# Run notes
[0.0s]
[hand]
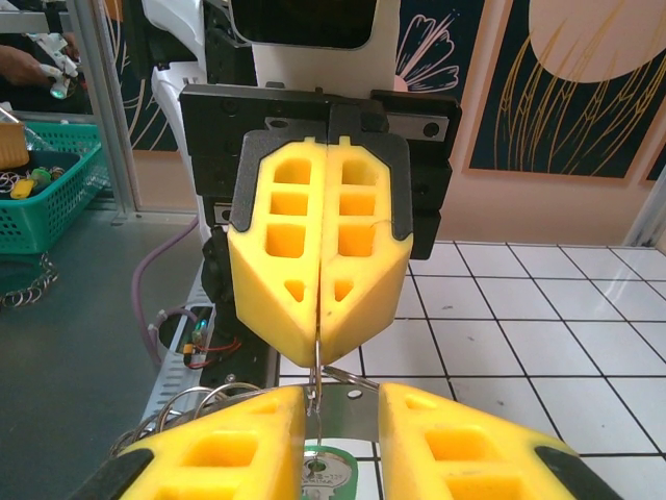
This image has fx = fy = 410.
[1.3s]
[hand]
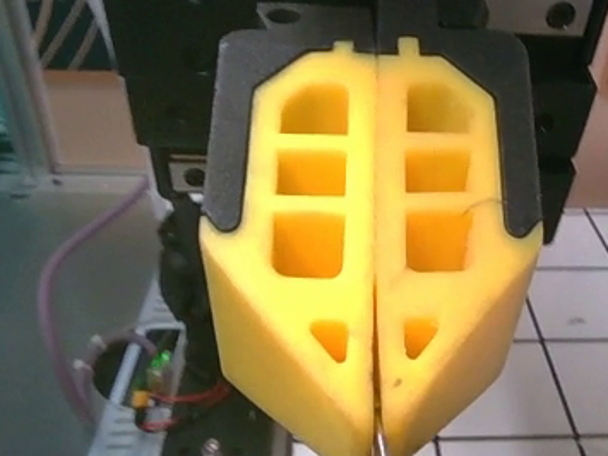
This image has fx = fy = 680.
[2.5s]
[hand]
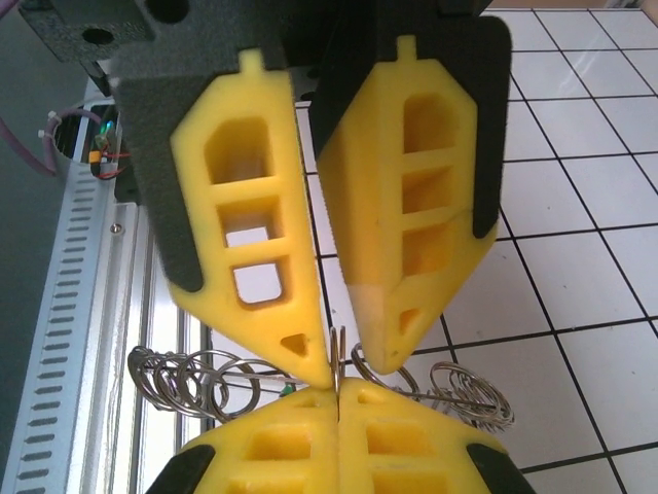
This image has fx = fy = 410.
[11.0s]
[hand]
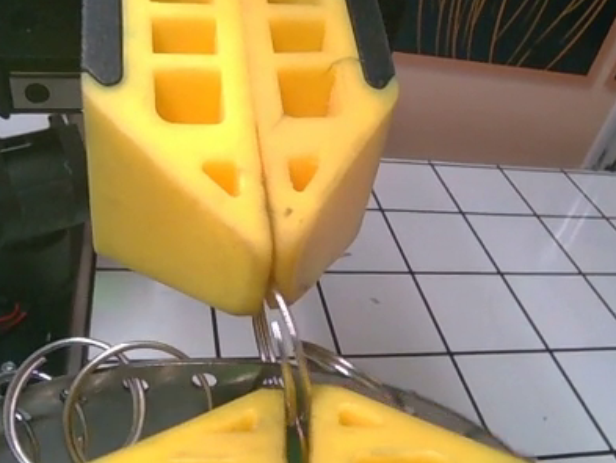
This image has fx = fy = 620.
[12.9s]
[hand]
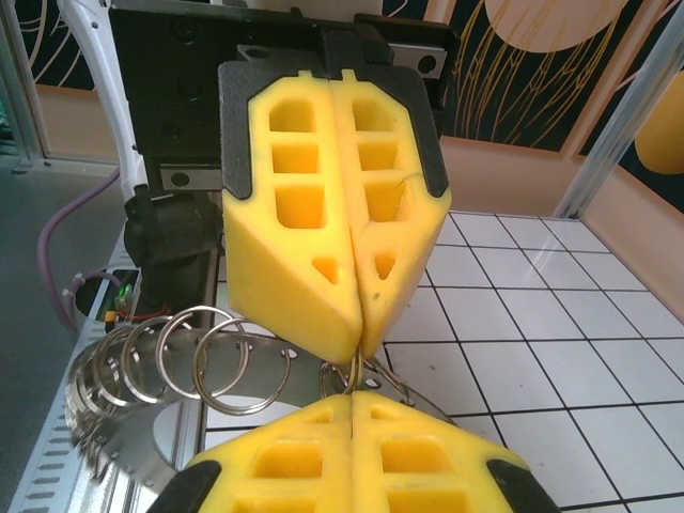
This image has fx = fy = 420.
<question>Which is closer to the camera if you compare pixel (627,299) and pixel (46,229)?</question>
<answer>Pixel (46,229)</answer>
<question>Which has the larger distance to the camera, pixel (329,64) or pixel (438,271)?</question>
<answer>Pixel (438,271)</answer>
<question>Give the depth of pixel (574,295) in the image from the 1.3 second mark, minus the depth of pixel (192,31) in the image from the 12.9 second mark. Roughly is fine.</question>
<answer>19 inches</answer>
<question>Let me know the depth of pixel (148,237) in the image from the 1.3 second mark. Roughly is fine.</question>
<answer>26 inches</answer>
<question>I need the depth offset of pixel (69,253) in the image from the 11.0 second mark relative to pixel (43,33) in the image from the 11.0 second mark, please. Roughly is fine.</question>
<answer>13 inches</answer>
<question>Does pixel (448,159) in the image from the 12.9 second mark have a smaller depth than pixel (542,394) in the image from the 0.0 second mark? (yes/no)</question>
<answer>No</answer>
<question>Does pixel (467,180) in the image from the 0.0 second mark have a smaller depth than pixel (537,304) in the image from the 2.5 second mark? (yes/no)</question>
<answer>No</answer>
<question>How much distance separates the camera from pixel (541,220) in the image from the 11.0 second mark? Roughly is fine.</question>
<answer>29 inches</answer>
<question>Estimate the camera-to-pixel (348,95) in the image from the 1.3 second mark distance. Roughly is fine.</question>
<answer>4 inches</answer>
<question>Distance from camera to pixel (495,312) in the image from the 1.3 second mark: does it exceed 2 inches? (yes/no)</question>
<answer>Yes</answer>
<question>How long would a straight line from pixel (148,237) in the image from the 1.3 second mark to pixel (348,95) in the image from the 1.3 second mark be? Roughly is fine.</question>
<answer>23 inches</answer>
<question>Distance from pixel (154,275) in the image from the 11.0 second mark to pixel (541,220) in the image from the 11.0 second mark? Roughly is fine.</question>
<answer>28 inches</answer>
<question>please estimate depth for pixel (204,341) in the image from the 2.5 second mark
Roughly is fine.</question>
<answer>13 inches</answer>
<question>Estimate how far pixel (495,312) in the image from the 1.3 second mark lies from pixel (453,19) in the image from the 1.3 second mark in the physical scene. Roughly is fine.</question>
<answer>2 inches</answer>
